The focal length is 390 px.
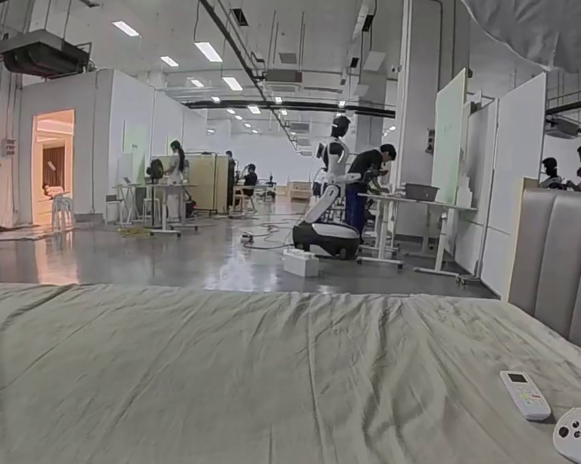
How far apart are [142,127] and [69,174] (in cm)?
164.1

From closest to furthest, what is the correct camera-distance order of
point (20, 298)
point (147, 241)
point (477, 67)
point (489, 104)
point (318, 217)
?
point (20, 298) → point (489, 104) → point (318, 217) → point (147, 241) → point (477, 67)

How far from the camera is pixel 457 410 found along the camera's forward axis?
464 millimetres

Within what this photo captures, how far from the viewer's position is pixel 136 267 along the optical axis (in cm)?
364.0

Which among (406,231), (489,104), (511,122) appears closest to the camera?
(511,122)

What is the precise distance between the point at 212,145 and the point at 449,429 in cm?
748.9

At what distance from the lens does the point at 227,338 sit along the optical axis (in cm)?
69.4

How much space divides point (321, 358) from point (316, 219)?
353.8 cm

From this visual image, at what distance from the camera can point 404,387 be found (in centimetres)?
53.0

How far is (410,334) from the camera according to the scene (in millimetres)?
742

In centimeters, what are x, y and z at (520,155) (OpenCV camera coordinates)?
(169.4, -65.9, 260.3)

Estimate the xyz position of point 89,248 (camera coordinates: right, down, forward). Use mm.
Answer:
(-2557, 106, 4588)

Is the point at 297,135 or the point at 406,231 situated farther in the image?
the point at 297,135

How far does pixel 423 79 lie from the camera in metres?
5.59

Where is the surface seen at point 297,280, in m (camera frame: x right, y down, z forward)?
(0.052, 0.396, 3.148)

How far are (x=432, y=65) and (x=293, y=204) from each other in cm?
338.1

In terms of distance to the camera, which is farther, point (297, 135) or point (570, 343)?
point (297, 135)

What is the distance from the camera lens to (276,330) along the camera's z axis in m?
0.74

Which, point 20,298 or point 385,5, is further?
point 385,5

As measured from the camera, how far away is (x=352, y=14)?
22.182ft

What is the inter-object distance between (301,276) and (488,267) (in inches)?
64.55

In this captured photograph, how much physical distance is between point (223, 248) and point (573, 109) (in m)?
8.25

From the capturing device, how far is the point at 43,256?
13.646 feet
